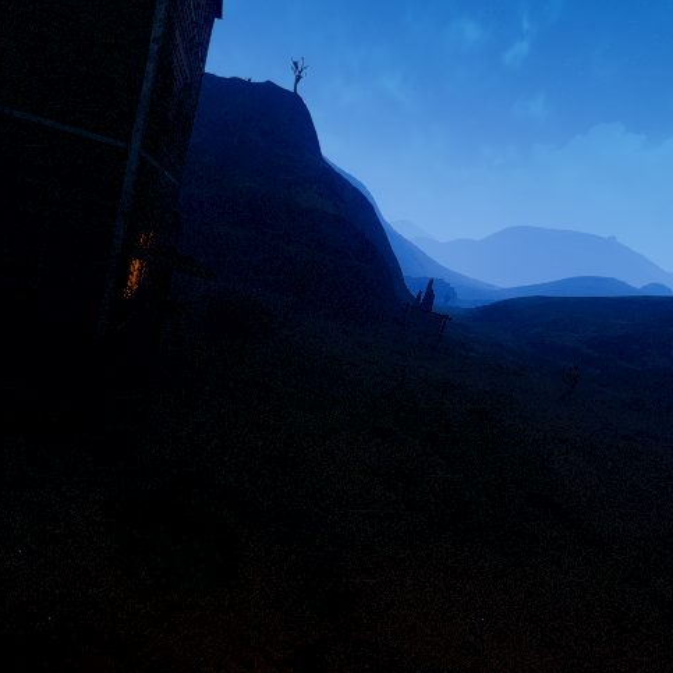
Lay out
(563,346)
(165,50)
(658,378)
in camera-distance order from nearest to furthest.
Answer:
1. (165,50)
2. (658,378)
3. (563,346)

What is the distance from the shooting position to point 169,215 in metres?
15.1

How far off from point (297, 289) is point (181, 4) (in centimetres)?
1826

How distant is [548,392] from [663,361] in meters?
16.8

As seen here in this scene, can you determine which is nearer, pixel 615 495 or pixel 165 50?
pixel 165 50

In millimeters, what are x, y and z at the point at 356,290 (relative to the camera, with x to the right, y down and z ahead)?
(1270, -3193, 30318)

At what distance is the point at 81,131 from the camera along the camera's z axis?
27.4 feet

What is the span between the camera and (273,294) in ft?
80.7

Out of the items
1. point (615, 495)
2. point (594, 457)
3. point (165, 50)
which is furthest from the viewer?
point (594, 457)

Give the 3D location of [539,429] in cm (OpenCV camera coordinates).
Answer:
(698, 318, 1565)

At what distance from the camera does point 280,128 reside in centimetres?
4746

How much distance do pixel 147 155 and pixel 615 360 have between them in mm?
35217

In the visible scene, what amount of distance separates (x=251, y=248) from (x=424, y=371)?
13.5 meters

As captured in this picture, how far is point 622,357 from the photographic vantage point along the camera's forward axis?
118 ft

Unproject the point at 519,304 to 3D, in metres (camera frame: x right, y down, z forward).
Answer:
(25.18, -4.58, 62.27)

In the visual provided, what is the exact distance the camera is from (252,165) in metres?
38.7

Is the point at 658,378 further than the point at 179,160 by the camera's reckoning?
Yes

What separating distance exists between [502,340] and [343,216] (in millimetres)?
20766

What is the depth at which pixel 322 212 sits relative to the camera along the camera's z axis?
3346 cm

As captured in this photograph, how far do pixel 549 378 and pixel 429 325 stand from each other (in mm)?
8308

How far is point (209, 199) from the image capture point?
103 ft

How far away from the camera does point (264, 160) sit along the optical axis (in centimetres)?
3955

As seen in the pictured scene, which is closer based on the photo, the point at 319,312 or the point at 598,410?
the point at 598,410
